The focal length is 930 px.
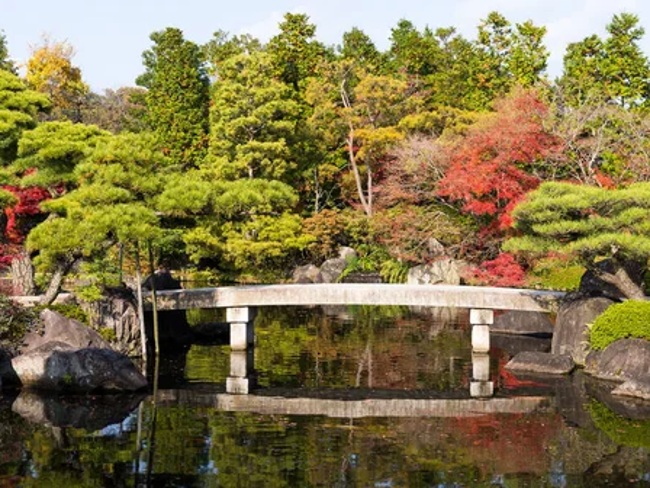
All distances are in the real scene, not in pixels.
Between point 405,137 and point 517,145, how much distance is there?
907 cm

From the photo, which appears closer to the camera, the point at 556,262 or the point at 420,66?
the point at 556,262

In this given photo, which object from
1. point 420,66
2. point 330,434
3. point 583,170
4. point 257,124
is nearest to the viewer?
point 330,434

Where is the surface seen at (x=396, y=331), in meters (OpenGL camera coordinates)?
(2.34, -2.87, -30.43)

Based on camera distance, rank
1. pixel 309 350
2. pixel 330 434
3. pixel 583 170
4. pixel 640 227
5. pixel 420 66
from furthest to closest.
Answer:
pixel 420 66 > pixel 583 170 > pixel 309 350 > pixel 640 227 > pixel 330 434

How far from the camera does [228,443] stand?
632 inches

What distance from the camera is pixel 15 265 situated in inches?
1010

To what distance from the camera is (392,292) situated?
84.1 feet

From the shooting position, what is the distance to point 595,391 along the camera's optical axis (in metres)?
21.0

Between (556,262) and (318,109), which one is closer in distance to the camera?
(556,262)

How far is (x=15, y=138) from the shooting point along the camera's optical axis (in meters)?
24.5

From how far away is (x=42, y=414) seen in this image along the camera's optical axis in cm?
1824

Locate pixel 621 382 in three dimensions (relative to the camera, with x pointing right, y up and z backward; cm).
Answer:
(688, -321, -2170)

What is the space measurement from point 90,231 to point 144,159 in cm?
237

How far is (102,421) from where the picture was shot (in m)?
17.7

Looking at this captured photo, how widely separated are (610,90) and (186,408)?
26.9 meters

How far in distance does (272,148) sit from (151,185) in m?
17.1

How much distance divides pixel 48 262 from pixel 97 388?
4225 mm

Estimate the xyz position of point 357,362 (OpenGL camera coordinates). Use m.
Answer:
(0.87, -3.14, -24.72)

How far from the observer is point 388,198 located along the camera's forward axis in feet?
133

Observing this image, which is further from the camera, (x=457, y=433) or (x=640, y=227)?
(x=640, y=227)

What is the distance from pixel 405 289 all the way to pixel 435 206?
1583 cm

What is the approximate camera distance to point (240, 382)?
21878 mm
